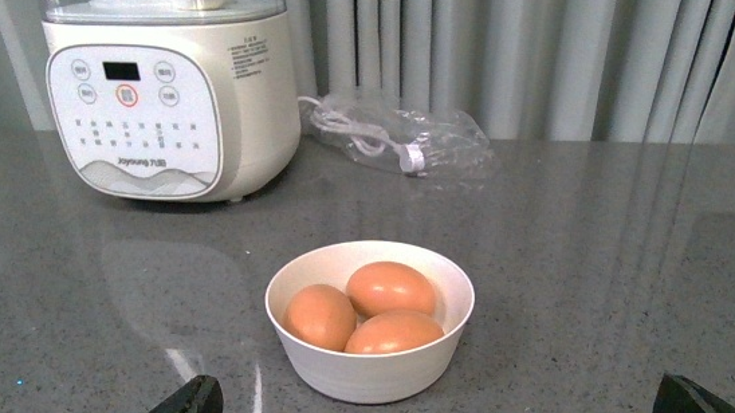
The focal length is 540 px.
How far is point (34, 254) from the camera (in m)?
0.446
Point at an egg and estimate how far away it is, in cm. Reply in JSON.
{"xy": [319, 318], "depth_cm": 29.9}
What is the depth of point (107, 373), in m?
0.319
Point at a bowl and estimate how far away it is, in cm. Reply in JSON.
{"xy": [366, 378], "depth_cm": 27.3}
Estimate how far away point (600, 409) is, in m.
0.292
